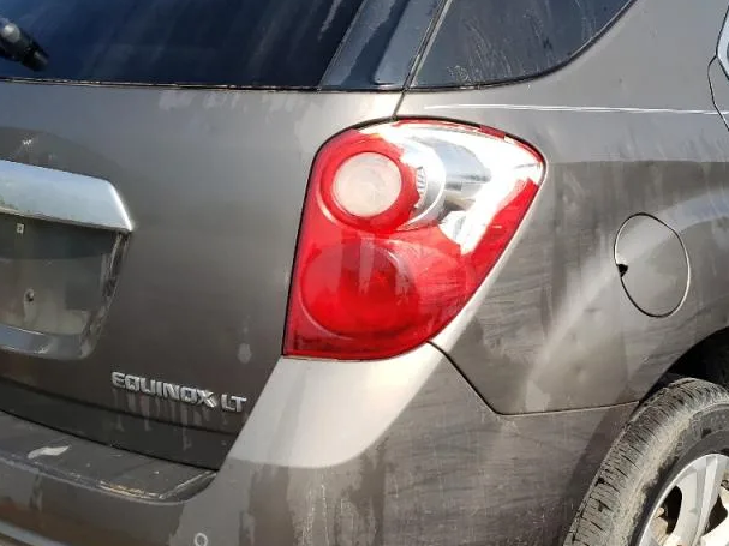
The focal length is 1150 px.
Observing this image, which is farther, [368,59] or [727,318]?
[727,318]

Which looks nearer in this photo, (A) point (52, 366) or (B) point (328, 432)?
(B) point (328, 432)

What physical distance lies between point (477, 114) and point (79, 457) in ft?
2.84

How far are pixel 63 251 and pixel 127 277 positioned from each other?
173 mm

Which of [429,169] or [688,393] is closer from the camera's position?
[429,169]

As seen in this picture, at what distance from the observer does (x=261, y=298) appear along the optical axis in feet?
5.87

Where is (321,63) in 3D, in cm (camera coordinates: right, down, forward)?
(-7, -34, 186)

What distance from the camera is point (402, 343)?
1749 millimetres

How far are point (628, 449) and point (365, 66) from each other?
0.84 metres

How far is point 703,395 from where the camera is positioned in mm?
2228

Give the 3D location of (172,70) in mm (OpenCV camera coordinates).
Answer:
(-321, -343, 1990)

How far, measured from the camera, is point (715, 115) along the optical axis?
7.54 feet

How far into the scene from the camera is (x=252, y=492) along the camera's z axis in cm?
174

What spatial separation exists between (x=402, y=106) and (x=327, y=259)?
0.27 m

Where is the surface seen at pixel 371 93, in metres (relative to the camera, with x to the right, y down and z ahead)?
(0.01, -0.28, 1.80)

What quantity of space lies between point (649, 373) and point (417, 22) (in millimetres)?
742

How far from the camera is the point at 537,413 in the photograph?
73.4 inches

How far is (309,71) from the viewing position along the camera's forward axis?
1.86m

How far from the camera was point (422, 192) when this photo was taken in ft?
5.81

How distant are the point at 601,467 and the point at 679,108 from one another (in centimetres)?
72

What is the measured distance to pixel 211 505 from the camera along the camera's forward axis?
1.77 meters
